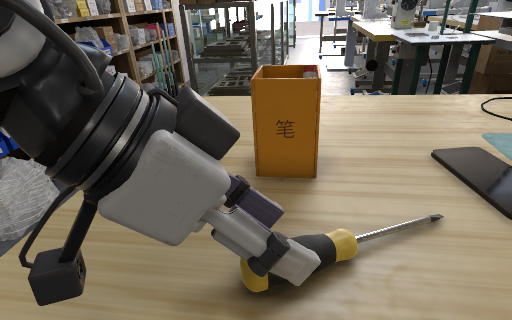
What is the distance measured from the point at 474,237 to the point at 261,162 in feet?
0.780

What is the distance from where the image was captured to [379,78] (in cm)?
312.4

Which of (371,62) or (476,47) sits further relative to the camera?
(371,62)

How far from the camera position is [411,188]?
364mm

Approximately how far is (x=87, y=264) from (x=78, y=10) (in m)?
2.340

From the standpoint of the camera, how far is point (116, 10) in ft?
8.308

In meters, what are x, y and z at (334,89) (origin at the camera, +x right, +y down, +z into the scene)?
(0.905, -0.813, 3.488)

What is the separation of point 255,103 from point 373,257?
206 mm

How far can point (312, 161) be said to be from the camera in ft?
1.254

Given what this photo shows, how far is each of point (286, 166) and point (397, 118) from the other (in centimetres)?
29.7

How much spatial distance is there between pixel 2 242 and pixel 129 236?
1.605 meters

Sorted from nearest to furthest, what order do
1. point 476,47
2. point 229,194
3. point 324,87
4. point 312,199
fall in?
point 229,194, point 312,199, point 476,47, point 324,87

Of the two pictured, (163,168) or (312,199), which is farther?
(312,199)

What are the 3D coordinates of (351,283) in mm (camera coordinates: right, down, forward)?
(79, 102, 249)

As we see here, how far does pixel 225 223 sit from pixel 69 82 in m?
0.104

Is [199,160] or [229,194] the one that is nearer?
[199,160]

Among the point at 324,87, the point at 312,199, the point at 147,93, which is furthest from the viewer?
the point at 324,87

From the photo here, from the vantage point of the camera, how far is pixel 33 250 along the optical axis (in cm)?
30.3

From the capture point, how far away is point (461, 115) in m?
0.562

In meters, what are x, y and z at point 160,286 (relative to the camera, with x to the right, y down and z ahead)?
(-0.081, 0.107, 0.256)

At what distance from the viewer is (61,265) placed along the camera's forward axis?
6.86 inches

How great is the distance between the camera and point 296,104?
35.1 cm

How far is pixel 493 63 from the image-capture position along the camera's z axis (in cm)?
209.0
